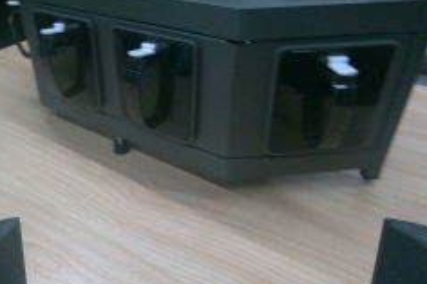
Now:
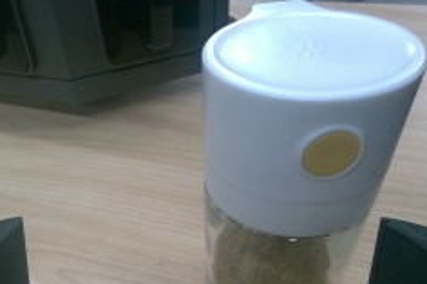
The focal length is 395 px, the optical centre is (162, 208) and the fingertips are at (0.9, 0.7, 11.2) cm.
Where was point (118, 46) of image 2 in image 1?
[279, 134]
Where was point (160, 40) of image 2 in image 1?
[328, 141]
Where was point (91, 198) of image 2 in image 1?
out of view
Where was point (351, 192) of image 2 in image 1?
out of view
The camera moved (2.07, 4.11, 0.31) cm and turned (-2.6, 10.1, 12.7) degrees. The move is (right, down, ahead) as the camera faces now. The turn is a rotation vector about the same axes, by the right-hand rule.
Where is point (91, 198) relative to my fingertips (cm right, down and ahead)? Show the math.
Same point in image 1: out of view, so can't triangulate
Estimated depth ≈ 29.1 cm
Right of the camera = (x - centre x) · depth / focal length = (91 - 162) · 29.1 / 395 = -5.2 cm
Down from the camera = (y - centre y) · depth / focal length = (198 - 208) · 29.1 / 395 = -0.7 cm
Offset = (right, down, depth) - fingertips = (-5.2, -0.7, 29.1) - (0.9, 0.7, 11.2) = (-6.1, -1.4, 17.9) cm
Would closing now pinch that exact spot? no
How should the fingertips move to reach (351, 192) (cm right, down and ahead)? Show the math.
Same point in image 1: out of view, so can't triangulate
Estimated depth ≈ 12.1 cm
Right of the camera = (x - centre x) · depth / focal length = (351 - 162) · 12.1 / 395 = 5.8 cm
Down from the camera = (y - centre y) · depth / focal length = (192 - 208) · 12.1 / 395 = -0.5 cm
Offset = (right, down, depth) - fingertips = (5.8, -0.5, 12.1) - (0.9, 0.7, 11.2) = (4.9, -1.2, 0.9) cm
Would closing now pinch that exact spot? maybe
